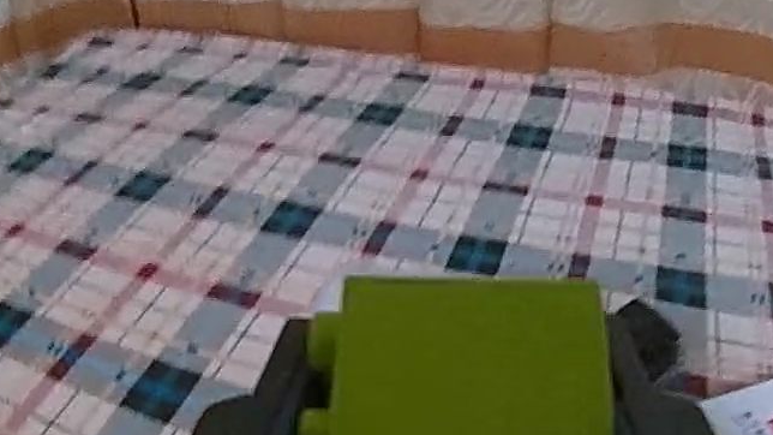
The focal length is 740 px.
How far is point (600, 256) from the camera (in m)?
0.30
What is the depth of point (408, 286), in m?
0.10
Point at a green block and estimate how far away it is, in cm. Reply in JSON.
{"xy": [468, 407], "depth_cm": 9.2}
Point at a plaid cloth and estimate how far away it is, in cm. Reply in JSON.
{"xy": [22, 315], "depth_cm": 25.1}
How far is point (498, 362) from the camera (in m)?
0.10
